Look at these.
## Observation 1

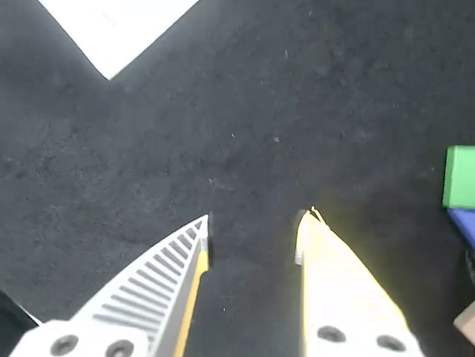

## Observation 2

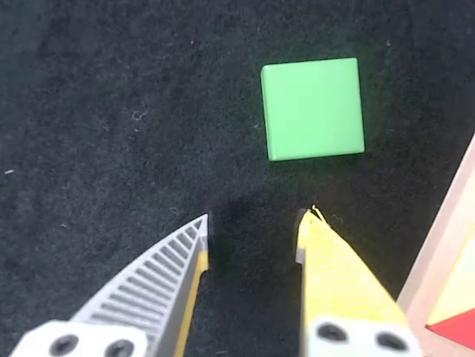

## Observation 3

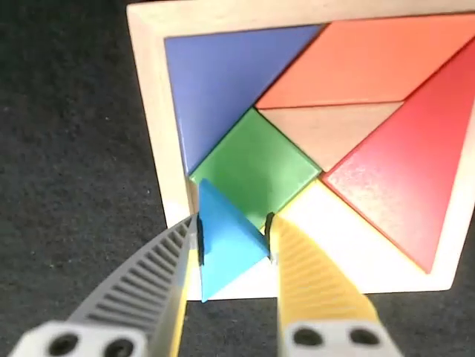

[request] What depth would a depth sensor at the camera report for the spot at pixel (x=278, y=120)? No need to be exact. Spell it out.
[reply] Thirteen centimetres.
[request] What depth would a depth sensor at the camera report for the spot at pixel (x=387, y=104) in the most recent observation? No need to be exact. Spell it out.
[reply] Twelve centimetres.
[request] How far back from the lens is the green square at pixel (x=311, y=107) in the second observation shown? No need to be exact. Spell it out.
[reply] Twelve centimetres.
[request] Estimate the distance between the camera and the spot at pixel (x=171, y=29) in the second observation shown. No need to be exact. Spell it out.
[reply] Thirteen centimetres.
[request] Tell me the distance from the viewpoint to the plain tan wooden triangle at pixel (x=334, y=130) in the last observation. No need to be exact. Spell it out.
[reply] Thirteen centimetres.
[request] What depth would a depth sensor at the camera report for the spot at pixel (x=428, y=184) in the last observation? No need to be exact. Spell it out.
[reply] Thirteen centimetres.
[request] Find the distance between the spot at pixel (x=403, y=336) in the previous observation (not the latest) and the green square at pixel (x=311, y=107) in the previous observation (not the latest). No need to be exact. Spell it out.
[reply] Eight centimetres.
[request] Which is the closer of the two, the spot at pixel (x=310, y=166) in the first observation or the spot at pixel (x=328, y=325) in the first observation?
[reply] The spot at pixel (x=328, y=325) in the first observation.
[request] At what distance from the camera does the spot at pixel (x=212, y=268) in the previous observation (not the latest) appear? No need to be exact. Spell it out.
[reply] Fourteen centimetres.
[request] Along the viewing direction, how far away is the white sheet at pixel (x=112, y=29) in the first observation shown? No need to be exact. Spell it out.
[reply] Twenty-one centimetres.
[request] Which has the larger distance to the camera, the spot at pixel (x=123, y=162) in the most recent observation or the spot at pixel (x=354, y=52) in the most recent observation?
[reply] The spot at pixel (x=123, y=162) in the most recent observation.
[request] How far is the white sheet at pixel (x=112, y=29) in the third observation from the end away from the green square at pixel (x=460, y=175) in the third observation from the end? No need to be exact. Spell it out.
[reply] Twenty-three centimetres.
